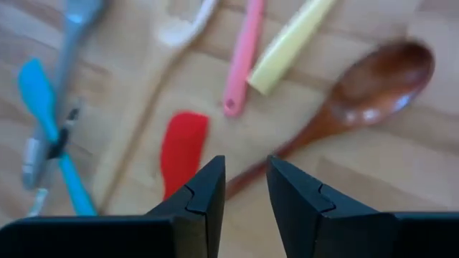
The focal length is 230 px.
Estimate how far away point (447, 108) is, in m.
0.145
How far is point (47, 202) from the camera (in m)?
0.258
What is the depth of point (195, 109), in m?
0.204
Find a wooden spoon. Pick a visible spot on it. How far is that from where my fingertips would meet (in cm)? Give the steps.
Where the fingertips would meet: pixel (250, 167), depth ≈ 10.9 cm
Wooden spoon: pixel (358, 94), depth ≈ 14.6 cm
Ahead = object depth - fingertip depth = 14.6 - 10.9 = 3.7 cm
Right of the fingertips ≈ 7.2 cm
Down from the fingertips ≈ -4.0 cm
Straight-line distance = sqrt(ahead^2 + right^2 + down^2) = sqrt(3.7^2 + 7.2^2 + (-4.0)^2) = 9.0 cm
